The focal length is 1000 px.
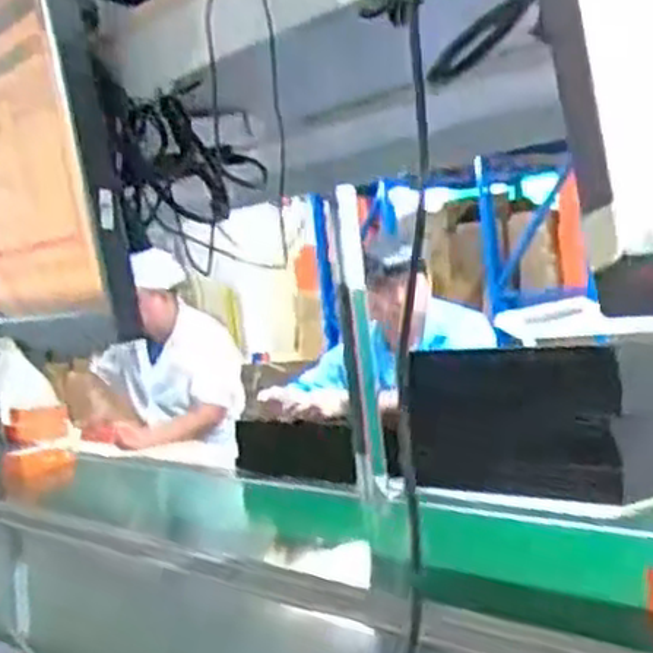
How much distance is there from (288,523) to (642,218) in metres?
1.827

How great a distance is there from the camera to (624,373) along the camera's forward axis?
5.694ft

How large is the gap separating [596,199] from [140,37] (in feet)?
1.739

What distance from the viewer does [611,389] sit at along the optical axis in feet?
5.727

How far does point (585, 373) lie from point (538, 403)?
0.096m

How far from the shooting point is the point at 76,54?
770 millimetres

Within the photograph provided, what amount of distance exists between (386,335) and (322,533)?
467 mm

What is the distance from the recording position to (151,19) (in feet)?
2.845

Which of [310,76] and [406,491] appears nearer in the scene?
[310,76]

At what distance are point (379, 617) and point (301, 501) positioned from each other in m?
0.311

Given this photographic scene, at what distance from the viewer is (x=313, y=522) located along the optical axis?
7.227 ft

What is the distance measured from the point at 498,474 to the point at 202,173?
109.2 cm

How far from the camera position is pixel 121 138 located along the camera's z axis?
801mm

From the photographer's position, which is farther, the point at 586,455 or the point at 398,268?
the point at 398,268

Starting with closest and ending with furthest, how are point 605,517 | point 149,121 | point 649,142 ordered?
point 649,142
point 149,121
point 605,517

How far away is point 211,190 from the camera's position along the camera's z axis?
92.6 centimetres

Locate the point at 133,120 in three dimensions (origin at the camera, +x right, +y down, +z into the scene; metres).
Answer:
(-0.155, -0.165, 0.810)

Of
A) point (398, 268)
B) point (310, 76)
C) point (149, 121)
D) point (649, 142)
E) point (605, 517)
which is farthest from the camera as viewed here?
point (398, 268)

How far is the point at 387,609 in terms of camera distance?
2038mm

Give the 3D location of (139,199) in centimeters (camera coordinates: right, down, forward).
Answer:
(-15.4, -10.4, 82.5)

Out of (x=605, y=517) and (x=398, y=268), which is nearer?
(x=605, y=517)

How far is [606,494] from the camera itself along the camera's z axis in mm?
1771

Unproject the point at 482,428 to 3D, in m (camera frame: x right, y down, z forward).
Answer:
(0.280, 0.185, 1.814)
